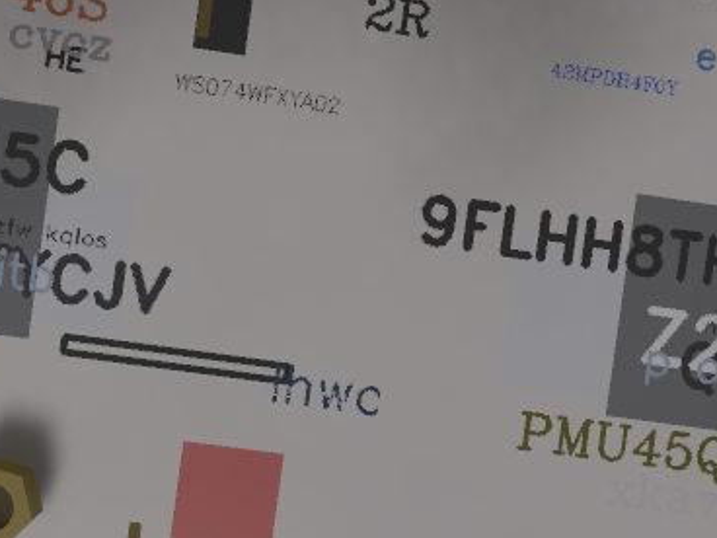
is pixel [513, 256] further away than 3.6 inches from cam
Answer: yes
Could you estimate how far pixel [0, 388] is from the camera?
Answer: Close to 7.2 inches.
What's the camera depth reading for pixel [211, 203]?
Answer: I'd say 7.6 inches.
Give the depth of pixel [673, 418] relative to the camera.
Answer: 8.2 inches.
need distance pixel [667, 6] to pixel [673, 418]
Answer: The distance is about 4.3 inches.
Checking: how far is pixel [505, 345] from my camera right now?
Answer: 8.0 inches or so.
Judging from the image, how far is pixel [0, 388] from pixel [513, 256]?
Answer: About 5.4 inches, straight-line.
